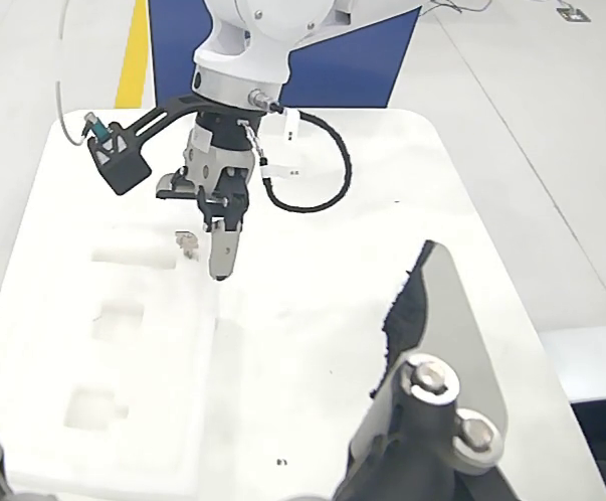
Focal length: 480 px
Is the blue cabinet @ (175, 12) nearer to the point the photo was taken from than the surface at (494, 72)?
=> Yep.
Depth comparison between the surface at (567, 110) and the surface at (147, 402): which is farther?
=> surface at (567, 110)
what is distance of the surface at (192, 207) to the camera
Use cm. Leave out the unit.
=> 62.5
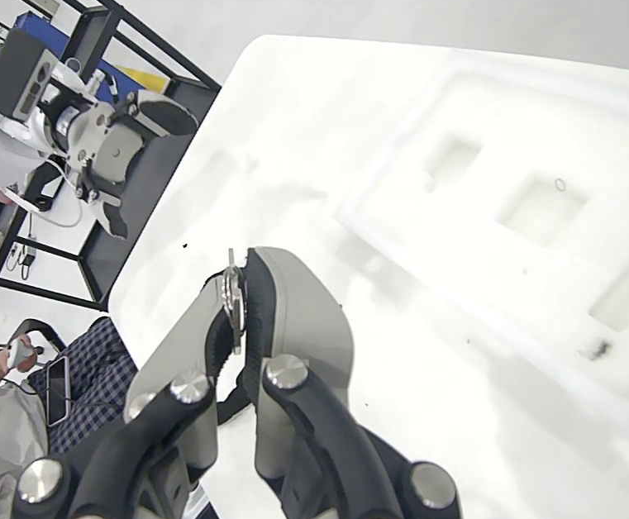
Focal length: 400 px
Is the key @ (231, 296) nearer to the point the photo was taken from than the surface at (235, 512)?
=> Yep.
Depth comparison between the surface at (295, 463) and the surface at (258, 113): which is farther?
=> surface at (258, 113)
what is distance of the surface at (300, 51) to the camera
Use cm. Leave out the unit.
=> 62.1
